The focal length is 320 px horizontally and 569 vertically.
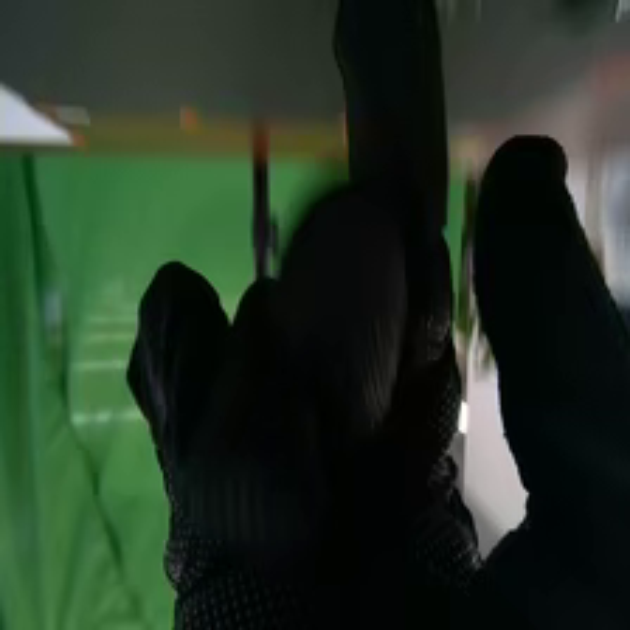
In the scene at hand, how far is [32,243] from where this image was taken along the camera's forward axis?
43.19 inches

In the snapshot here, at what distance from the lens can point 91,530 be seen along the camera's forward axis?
3.960ft

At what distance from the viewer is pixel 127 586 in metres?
1.252

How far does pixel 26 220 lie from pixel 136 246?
346 millimetres

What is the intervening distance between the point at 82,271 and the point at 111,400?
28.4 centimetres

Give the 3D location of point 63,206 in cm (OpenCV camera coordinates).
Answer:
(-90.1, -21.1, 111.3)

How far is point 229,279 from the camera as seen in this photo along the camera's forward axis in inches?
49.04

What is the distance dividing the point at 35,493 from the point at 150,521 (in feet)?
1.282

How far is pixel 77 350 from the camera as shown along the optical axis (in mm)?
1150

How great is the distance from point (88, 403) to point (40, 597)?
1.461 ft

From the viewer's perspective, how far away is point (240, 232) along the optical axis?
124.6cm

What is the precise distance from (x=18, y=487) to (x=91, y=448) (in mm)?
235

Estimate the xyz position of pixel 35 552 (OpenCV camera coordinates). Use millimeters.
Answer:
(-1041, 497, 1160)

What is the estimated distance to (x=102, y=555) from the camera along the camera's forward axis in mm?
1224

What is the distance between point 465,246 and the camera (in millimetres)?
1381

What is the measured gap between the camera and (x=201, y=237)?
1.220m

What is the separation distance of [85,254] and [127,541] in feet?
2.101

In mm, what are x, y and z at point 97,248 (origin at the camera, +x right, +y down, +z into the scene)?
(-803, -130, 1144)
